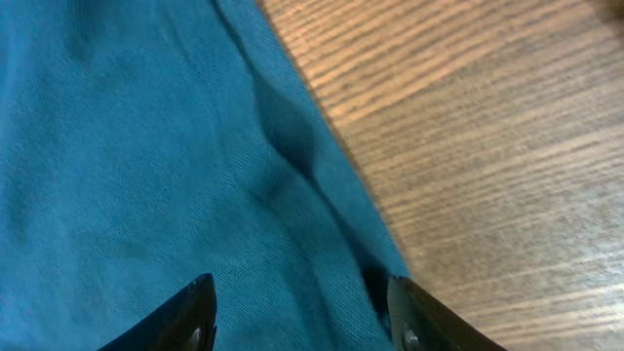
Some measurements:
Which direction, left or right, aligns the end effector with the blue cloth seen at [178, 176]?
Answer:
left
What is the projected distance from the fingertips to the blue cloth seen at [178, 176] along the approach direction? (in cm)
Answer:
4.3
